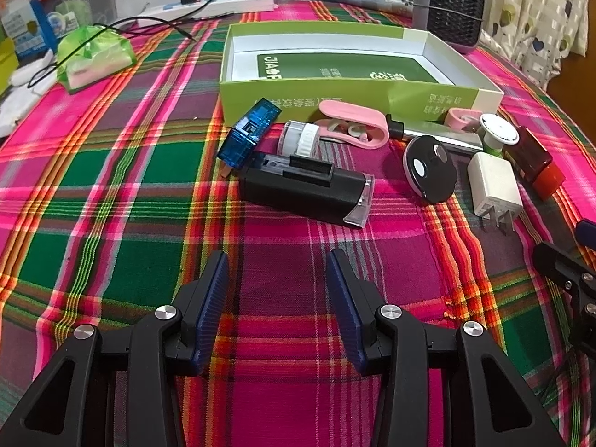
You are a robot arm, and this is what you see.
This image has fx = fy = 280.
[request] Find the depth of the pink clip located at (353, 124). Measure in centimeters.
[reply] 17.3 cm
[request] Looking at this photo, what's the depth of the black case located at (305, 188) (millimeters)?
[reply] 133 mm
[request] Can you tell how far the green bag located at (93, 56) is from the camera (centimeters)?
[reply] 24.2 cm
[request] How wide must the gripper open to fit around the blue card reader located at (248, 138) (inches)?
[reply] 0.6 in
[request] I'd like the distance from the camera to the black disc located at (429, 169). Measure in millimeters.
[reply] 143 mm
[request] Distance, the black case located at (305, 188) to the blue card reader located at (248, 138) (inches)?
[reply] 1.5 in
